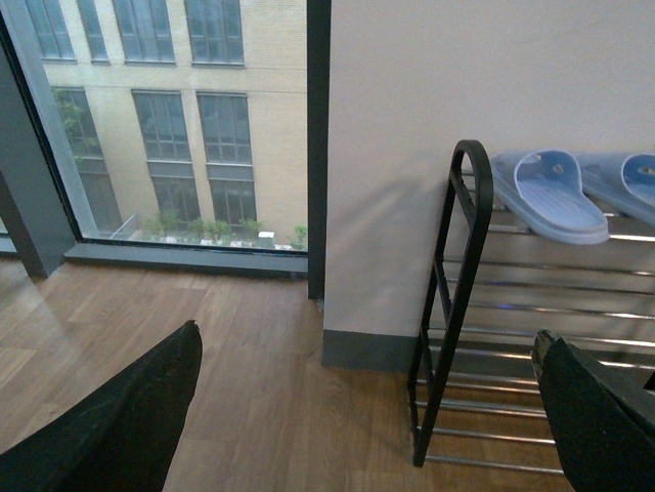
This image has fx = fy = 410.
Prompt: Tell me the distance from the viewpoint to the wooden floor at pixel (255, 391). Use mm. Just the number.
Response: 846

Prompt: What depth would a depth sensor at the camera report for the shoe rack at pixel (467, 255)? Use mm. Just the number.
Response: 433

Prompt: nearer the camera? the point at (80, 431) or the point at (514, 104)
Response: point at (80, 431)

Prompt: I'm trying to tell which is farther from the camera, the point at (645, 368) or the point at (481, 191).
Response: point at (645, 368)

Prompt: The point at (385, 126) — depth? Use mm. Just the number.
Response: 562

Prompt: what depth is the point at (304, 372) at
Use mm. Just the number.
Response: 886

